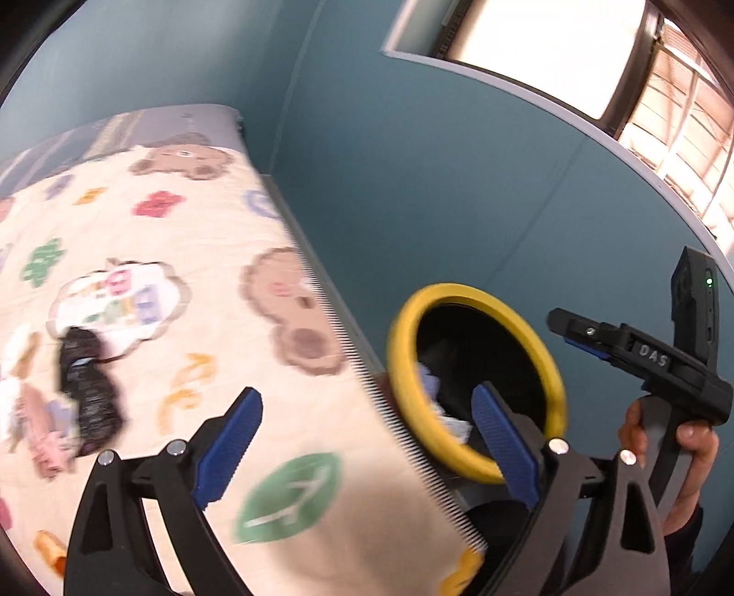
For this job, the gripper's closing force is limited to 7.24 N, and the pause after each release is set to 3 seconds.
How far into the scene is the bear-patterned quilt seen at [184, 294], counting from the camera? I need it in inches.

Looks like 10.4in.

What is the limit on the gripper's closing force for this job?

The gripper's closing force is limited to 7.24 N.

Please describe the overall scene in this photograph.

The photograph shows a bed with a cream, cartoon-patterned cover beside a blue-green wall with a window. Several small, crumpled items lie on the left of the bed, and a black container with a yellow rim stands between the bed and the wall. A gripper's jaws are visible in the foreground, and a hand holds another black device marked "DAS" at the right.

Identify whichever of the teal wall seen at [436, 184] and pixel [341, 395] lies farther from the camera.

The teal wall seen at [436, 184], it's more distant.

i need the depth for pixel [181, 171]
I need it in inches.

The camera is 15.6in from pixel [181, 171].

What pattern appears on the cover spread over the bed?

The cover bears brown bear faces, a green leaf and other colourful cartoon motifs on a cream background.

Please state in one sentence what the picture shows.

The picture shows a gripper's view of a patterned bed with small crumpled items on it, next to a yellow-rimmed black container and a hand holding a black device.

